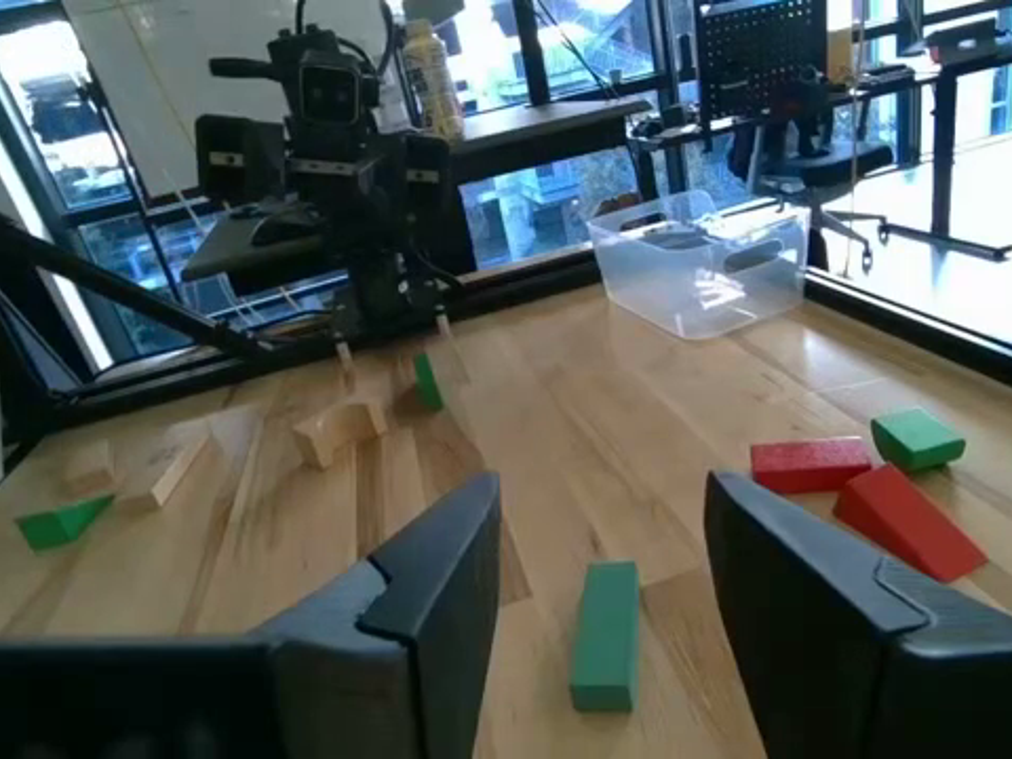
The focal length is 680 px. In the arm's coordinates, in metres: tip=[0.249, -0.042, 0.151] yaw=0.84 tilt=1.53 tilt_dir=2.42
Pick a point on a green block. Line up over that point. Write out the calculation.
Green block: at (606, 633)
Going straight down, the gripper lands: below the image
Offset right in the image: about -0.015 m
Offset up in the image: about 0.135 m
Image right, in the arm's axes = (cos(yaw), sin(yaw)) = (cos(0.84), sin(0.84)) = (0.667, 0.745)
Image up, in the arm's axes = (-sin(yaw), cos(yaw)) = (-0.745, 0.667)
Move = offset right * image right + offset up * image up = -0.015 * (0.667, 0.745) + 0.135 * (-0.745, 0.667) = (-0.111, 0.079) m
New position = tip + move = (0.249, -0.042) + (-0.111, 0.079) = (0.138, 0.037) m
Length of the move = sqrt((-0.111)^2 + 0.079^2) = 0.136 m
Already lined up (within 0.02 m)? 0.136 >= 0.02, so no
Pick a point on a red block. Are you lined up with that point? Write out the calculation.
Red block: at (882, 507)
Going straight down, the gripper lands: below the image
Offset right in the image: about 0.124 m
Offset up in the image: about 0.184 m
Image right, in the arm's axes = (cos(yaw), sin(yaw)) = (cos(0.84), sin(0.84)) = (0.667, 0.745)
Image up, in the arm's axes = (-sin(yaw), cos(yaw)) = (-0.745, 0.667)
Move = offset right * image right + offset up * image up = 0.124 * (0.667, 0.745) + 0.184 * (-0.745, 0.667) = (-0.054, 0.215) m
New position = tip + move = (0.249, -0.042) + (-0.054, 0.215) = (0.195, 0.173) m
Length of the move = sqrt((-0.054)^2 + 0.215^2) = 0.222 m
Lined up (within 0.02 m)? 0.222 >= 0.02, so no
